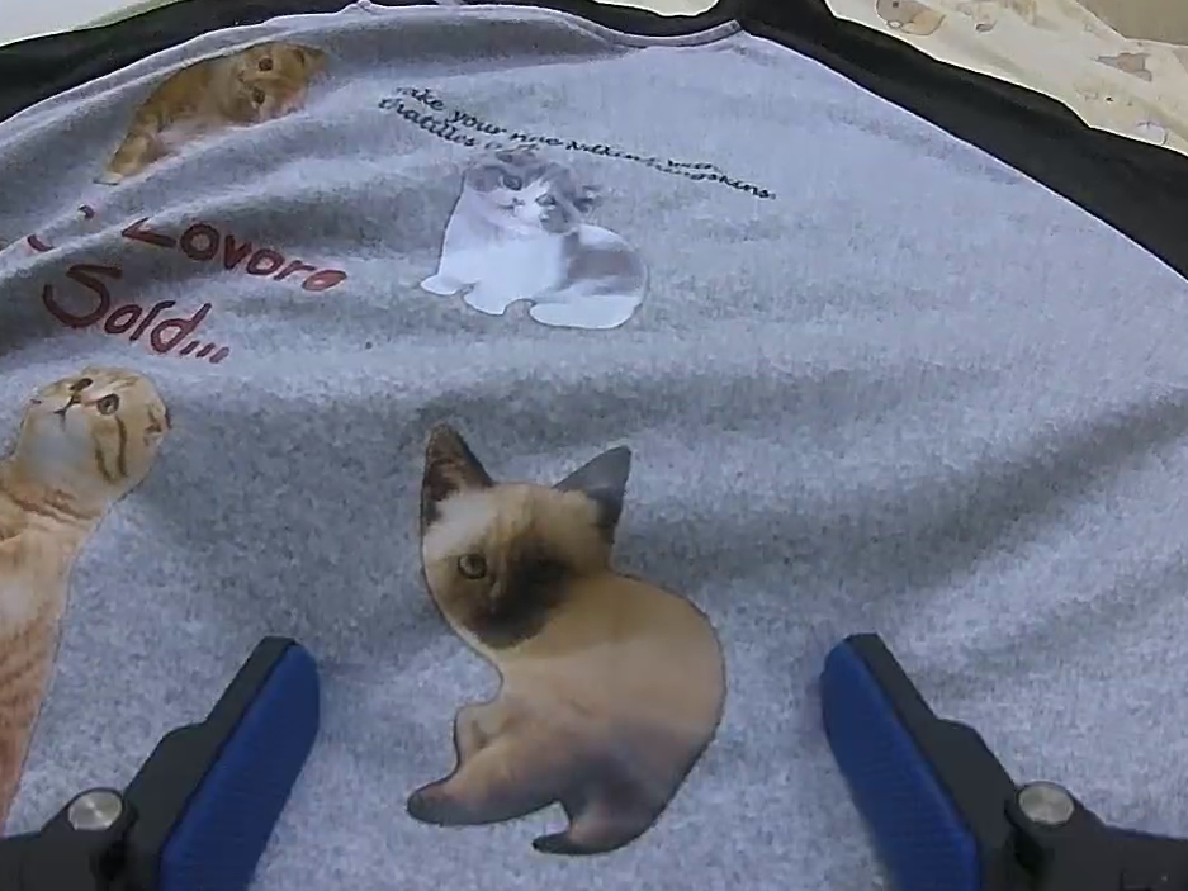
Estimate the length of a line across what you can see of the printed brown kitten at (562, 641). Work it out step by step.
Real size: about 3.9 cm
Edge pixels: (460, 638), (721, 648)
Apparent size = sqrt((721 - 460)^2 + (648 - 638)^2) = 261 px
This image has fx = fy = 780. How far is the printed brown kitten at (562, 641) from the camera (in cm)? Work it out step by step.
Distance from the camera = focal length * real size / apparent size = 780 * 3.9 / 261 = 11.7 cm
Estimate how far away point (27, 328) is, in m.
0.145
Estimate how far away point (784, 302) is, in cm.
16.3
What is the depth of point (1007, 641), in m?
0.108
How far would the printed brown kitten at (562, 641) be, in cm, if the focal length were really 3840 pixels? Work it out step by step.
Distance from the camera = focal length * real size / apparent size = 3840 * 3.9 / 261 = 57.4 cm
